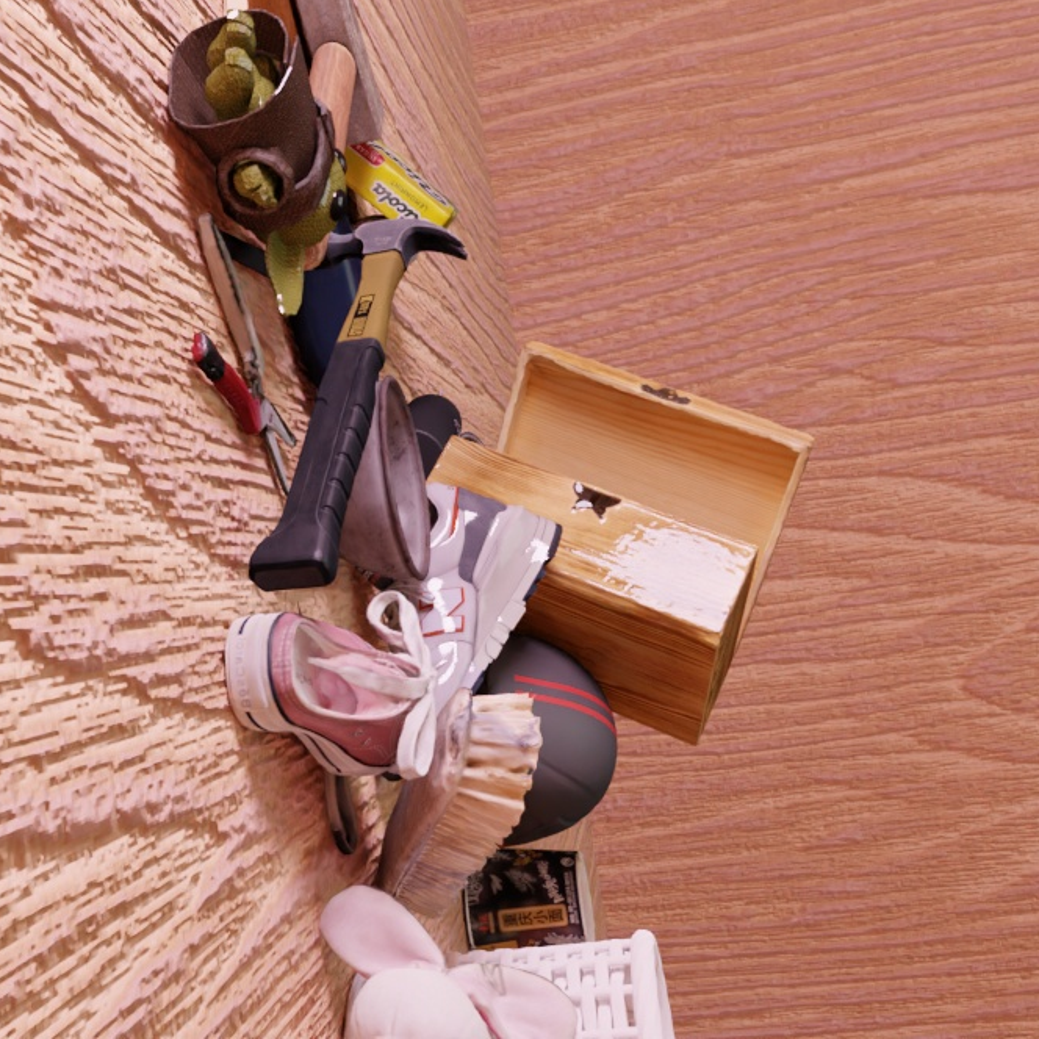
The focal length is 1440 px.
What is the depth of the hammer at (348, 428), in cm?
88.3
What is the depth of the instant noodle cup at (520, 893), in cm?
138.1
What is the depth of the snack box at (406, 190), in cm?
128.4
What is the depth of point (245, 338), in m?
0.840
